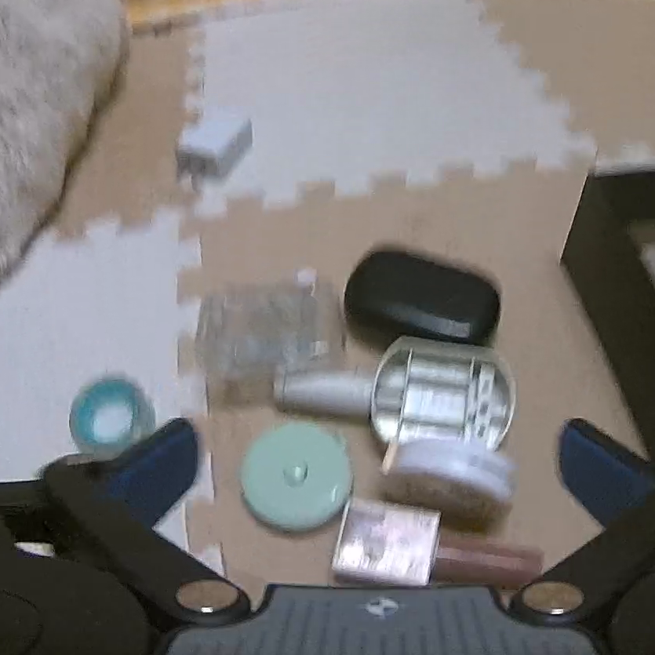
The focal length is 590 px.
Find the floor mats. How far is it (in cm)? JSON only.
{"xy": [365, 94], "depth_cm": 44.6}
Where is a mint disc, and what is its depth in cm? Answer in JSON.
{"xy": [294, 476], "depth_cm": 24.6}
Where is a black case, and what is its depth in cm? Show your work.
Location: (421, 300)
Opposite edges: (344, 294), (500, 297)
Apparent span = sqrt((500 - 344)^2 + (297 - 294)^2) = 156 px
Real span: about 7.7 cm
Distance from the camera = focal length * real span / apparent span = 590 * 7.7 / 156 = 29.1 cm
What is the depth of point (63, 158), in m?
0.360
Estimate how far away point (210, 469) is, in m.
0.259
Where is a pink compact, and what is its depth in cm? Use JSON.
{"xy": [386, 541], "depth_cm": 22.0}
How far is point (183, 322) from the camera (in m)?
0.310
